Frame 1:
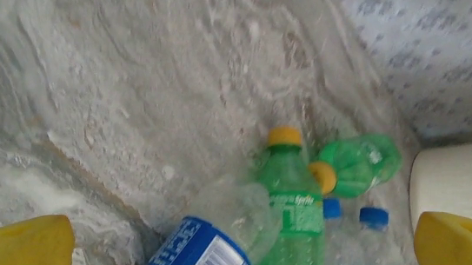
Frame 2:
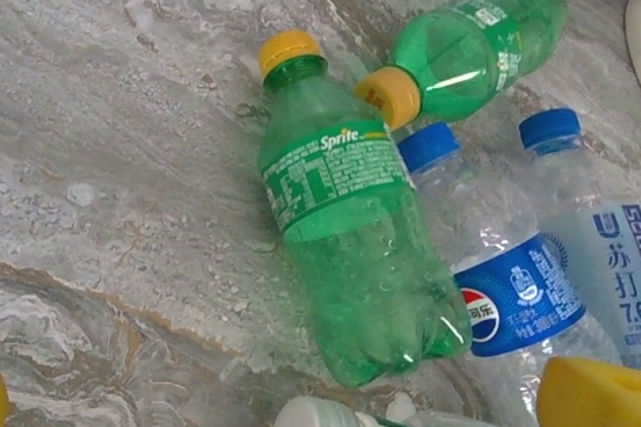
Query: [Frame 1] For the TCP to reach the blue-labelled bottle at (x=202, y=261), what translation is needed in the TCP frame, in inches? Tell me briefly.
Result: Go 0.9 in left, 3.7 in down and 2.7 in forward.
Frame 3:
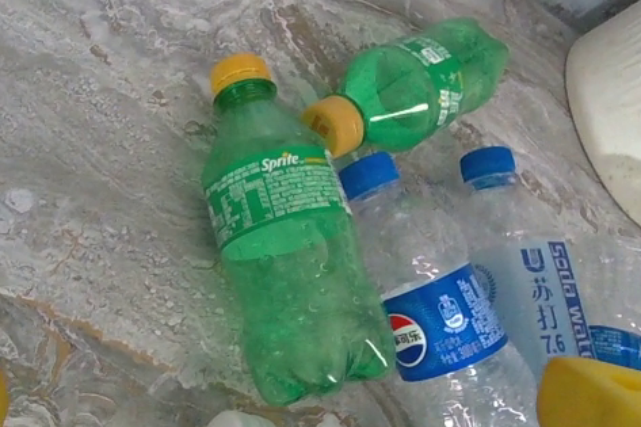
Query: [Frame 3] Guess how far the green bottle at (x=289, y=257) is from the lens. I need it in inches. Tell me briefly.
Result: Depth: 8.3 in.
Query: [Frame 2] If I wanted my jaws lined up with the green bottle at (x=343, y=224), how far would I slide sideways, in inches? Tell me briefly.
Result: 1.2 in right, more or less.
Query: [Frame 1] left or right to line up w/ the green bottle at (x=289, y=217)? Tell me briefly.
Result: The answer is right.
